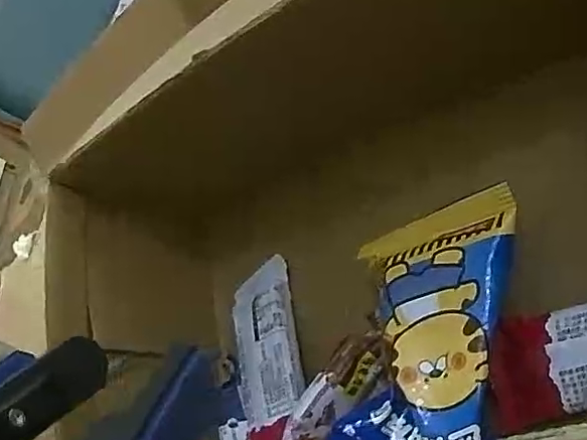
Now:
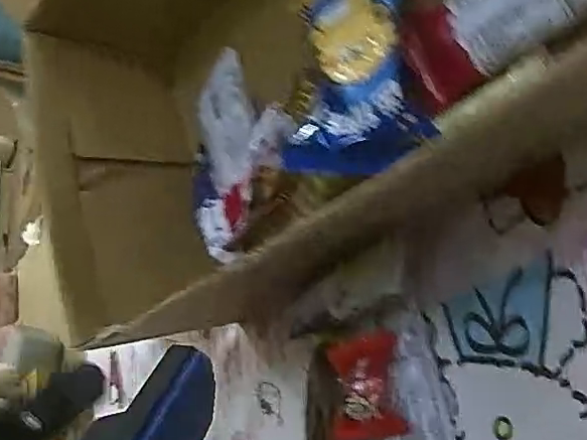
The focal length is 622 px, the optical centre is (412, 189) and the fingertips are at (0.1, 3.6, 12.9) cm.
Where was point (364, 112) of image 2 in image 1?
out of view
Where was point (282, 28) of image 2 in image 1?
[346, 268]
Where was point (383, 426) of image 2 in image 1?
out of view
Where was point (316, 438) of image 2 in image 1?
out of view
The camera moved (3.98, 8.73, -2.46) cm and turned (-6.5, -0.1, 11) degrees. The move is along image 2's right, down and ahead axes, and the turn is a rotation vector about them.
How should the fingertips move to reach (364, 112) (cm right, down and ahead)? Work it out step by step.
In image 1: out of view, so can't triangulate
Depth: about 22.7 cm
Right of the camera = (x - centre x) * depth / focal length = (364 - 412) * 22.7 / 622 = -1.8 cm
Down from the camera = (y - centre y) * depth / focal length = (112 - 189) * 22.7 / 622 = -2.8 cm
From the fingertips = (right, down, depth) - fingertips = (-1.8, -2.8, 22.7) - (0.1, 3.6, 12.9) = (-1.9, -6.4, 9.8) cm
Between the fingers? no
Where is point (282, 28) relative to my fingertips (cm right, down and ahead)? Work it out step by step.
In image 1: (346, 268)
Lens distortion: small
Without the rotation = (346, 268) rotated by (6.5, 0.1, -11) degrees = (357, 208)
Shift in y = 208 - 28 = 180 px
Pixels from centre = 208 - 189 = 19 px
Depth = (focal length * move down - pixels from centre * move ahead) / shift = (622 * 8.73 - 19 * (-2.46)) / 180 = (5430.06 - (-46.74)) / 180 = 5476.8 / 180 = 30.4 cm
Right of the camera: about -6.6 cm
Down from the camera: about -8.2 cm
From the fingertips = (right, down, depth) - fingertips = (-6.6, -8.2, 30.4) - (0.1, 3.6, 12.9) = (-6.7, -11.8, 17.5) cm
Between the fingers? no
